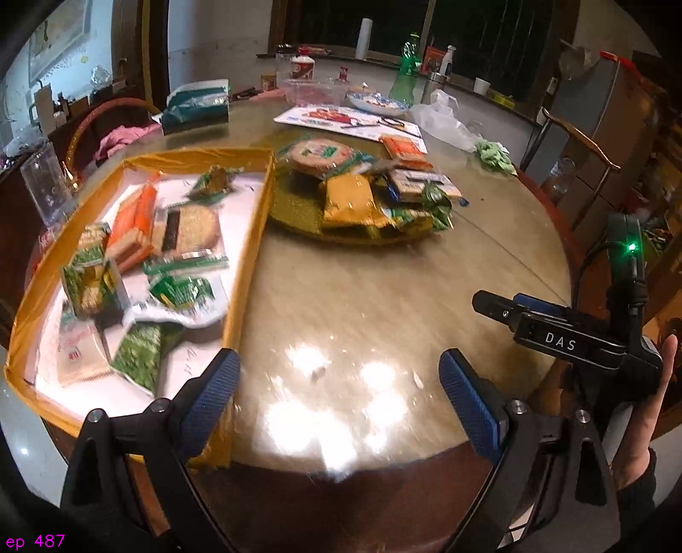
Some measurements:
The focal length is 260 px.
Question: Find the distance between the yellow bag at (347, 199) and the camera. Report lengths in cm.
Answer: ~25.6 cm

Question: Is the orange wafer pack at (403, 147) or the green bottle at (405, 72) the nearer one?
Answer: the orange wafer pack

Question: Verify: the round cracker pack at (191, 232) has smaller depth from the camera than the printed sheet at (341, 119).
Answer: yes

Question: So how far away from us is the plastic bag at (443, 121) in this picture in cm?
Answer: ~49.3 cm

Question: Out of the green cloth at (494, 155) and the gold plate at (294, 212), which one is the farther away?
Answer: the green cloth

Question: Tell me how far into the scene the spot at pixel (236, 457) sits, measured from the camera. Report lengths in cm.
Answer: ~14.6 cm

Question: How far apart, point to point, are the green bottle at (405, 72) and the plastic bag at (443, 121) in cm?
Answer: ~35.6 cm

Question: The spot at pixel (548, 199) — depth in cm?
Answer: ~53.5 cm

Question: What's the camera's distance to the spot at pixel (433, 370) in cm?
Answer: ~21.4 cm

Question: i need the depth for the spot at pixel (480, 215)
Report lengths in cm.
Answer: ~38.4 cm

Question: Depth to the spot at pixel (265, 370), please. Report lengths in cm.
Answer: ~19.5 cm

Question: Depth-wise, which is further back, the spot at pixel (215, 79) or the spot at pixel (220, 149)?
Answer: the spot at pixel (215, 79)

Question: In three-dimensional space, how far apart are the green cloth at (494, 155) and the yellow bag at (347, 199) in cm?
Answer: ~49.9 cm

